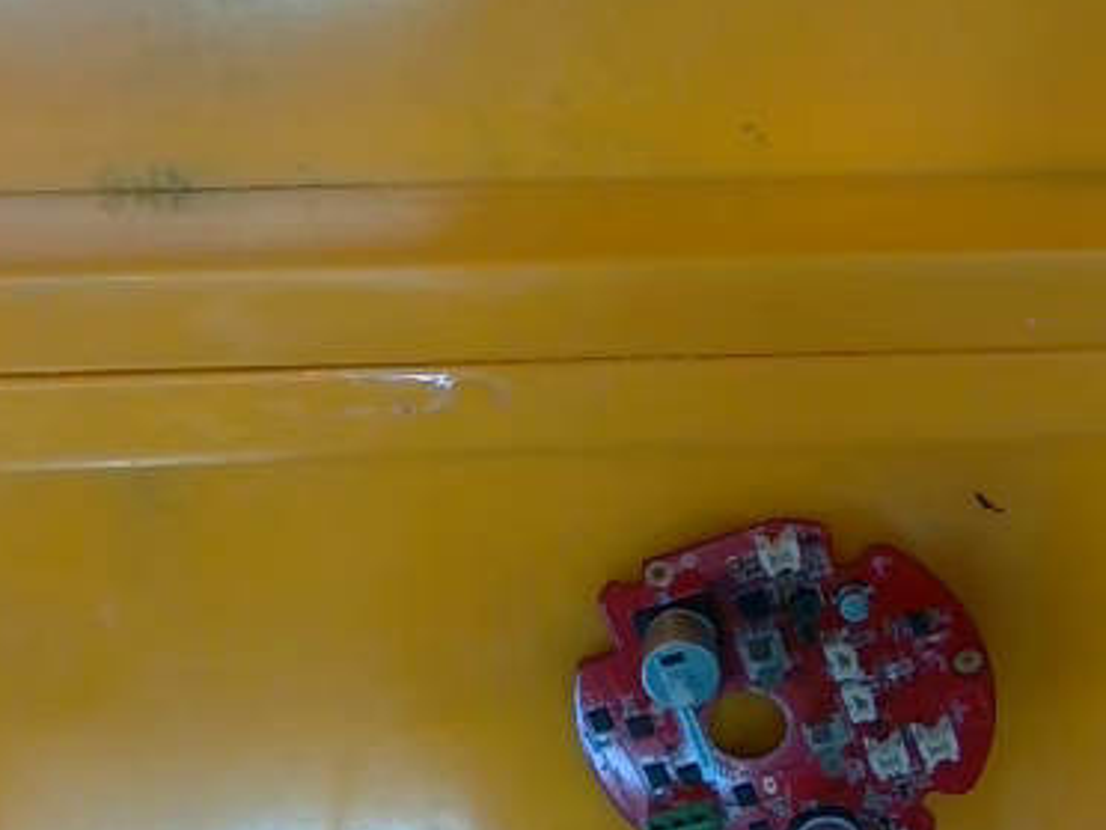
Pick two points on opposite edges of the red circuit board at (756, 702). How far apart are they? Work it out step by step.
True size ≈ 9.2 cm
Opposite edges: (577, 722), (991, 678)
Size in pixels = √((991 - 577)² + (722 - 678)²) = 416 px
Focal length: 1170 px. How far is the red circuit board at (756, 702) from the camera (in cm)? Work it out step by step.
Distance from the camera = focal length × true size / size in pixels = 1170 × 9.2 / 416 = 25.9 cm
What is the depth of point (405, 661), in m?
0.26
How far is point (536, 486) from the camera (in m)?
0.25
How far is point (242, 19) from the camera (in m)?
0.22
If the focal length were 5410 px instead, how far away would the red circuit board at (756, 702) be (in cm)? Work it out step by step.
Distance from the camera = focal length × true size / size in pixels = 5410 × 9.2 / 416 = 119.6 cm
